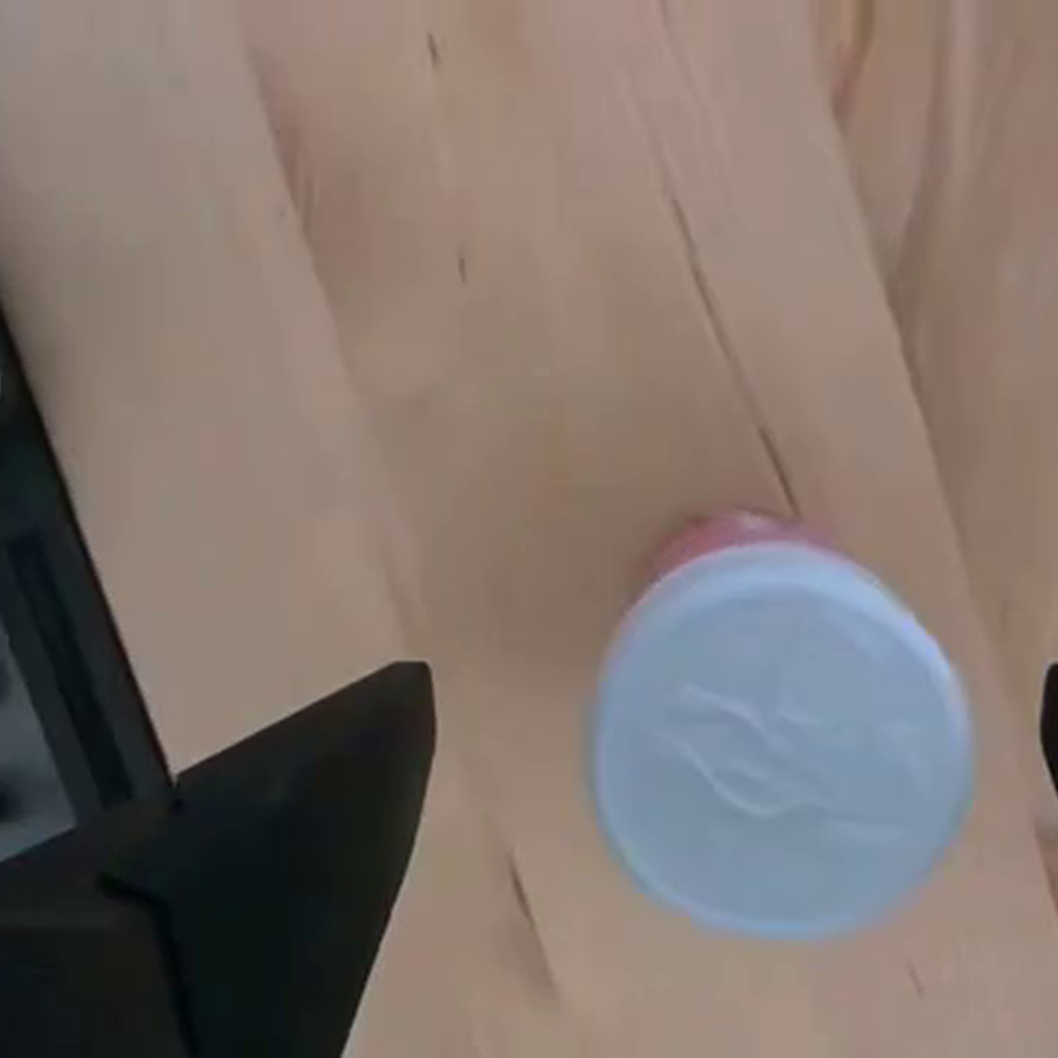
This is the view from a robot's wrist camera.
- The pink medicine bottle at (777, 747) width?
A. 38 millimetres
B. 79 millimetres
- A.
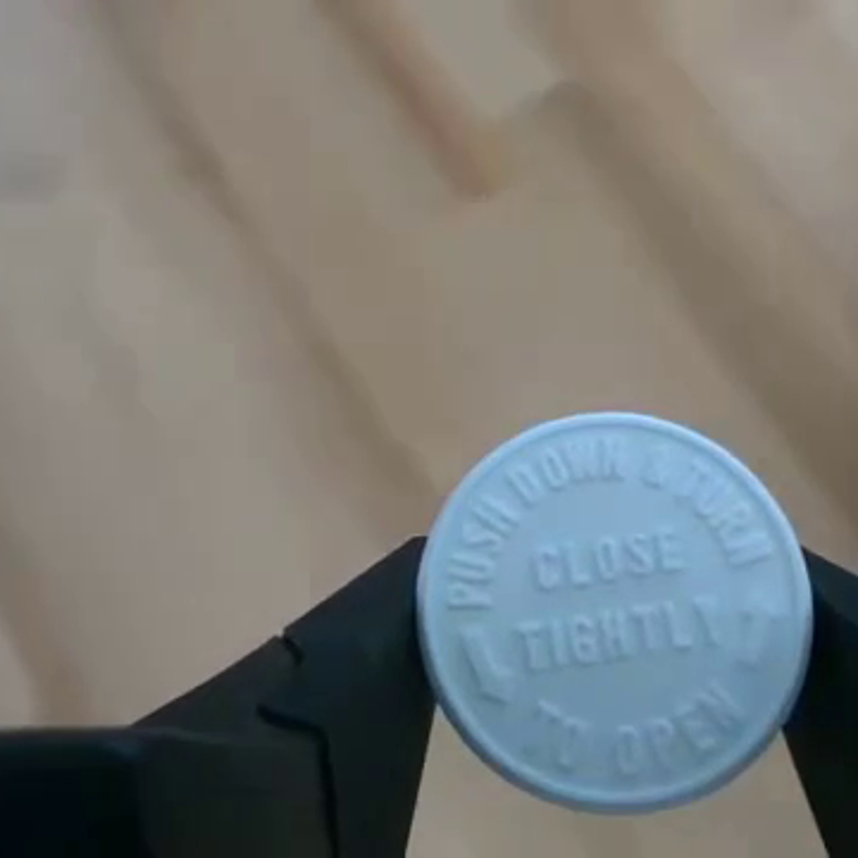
- The white cap at (613, 604) width?
A. 27 millimetres
B. 17 millimetres
C. 43 millimetres
D. 11 millimetres
- C.
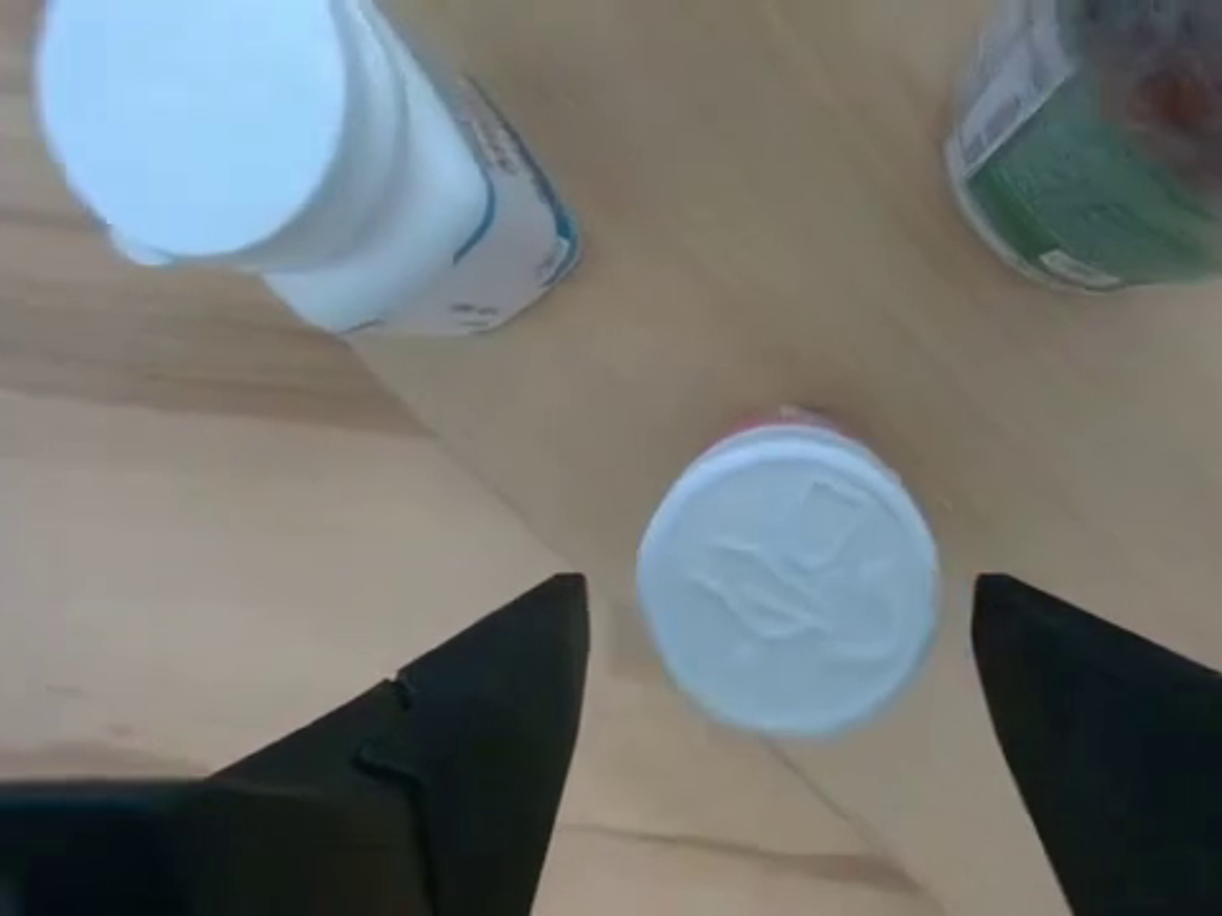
- The white-capped bottle at (787, 578) width?
A. 119 millimetres
B. 38 millimetres
C. 22 millimetres
D. 67 millimetres
- B.
